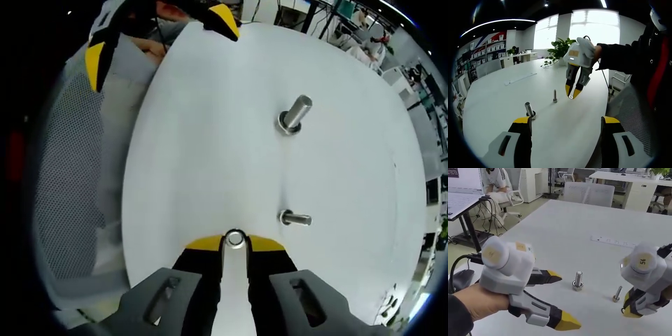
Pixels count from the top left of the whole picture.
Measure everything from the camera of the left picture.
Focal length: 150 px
[INFO] the spot at <170, 55> observed depth: 236 mm
[INFO] measured distance the large bolt at <296, 114> to the silver washer at <237, 239>: 150 mm
[INFO] farther from lens, the small bolt at <296, 219> or the large bolt at <296, 114>: the large bolt
[INFO] proximity winner the spot at <221, 101> vs the silver washer at <237, 239>: the silver washer at <237, 239>
[INFO] spatial distance the spot at <315, 264> to the small bolt at <296, 219>: 104 mm
[INFO] camera depth of the spot at <299, 111>: 144 mm
[INFO] the spot at <179, 49> distance from viewpoint: 241 mm
[INFO] point-to-point distance the spot at <255, 103>–the spot at <170, 55>: 233 mm
